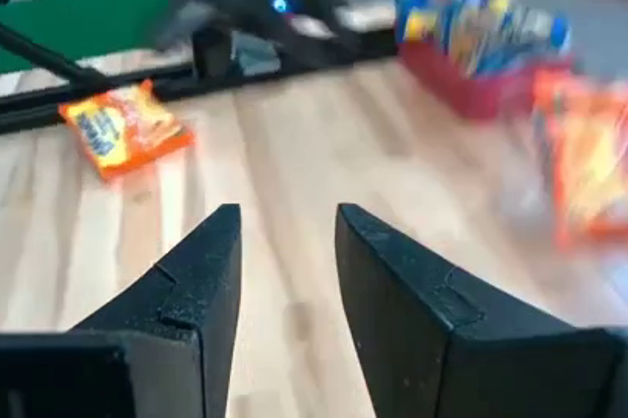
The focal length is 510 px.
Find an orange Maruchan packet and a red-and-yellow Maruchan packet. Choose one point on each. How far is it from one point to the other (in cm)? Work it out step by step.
Orange Maruchan packet: at (622, 196), depth: about 38.4 cm
Red-and-yellow Maruchan packet: at (128, 131), depth: about 57.0 cm
Offset across the image: about 42.8 cm
Depth offset = 57.0 - 38.4 = 18.6 cm
Straight-line distance = sqrt(offset across the image^2 + depth offset^2) = sqrt(42.8^2 + 18.6^2) = 46.7 cm
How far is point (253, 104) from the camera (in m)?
0.637
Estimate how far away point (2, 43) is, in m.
0.583
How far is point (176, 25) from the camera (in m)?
0.294
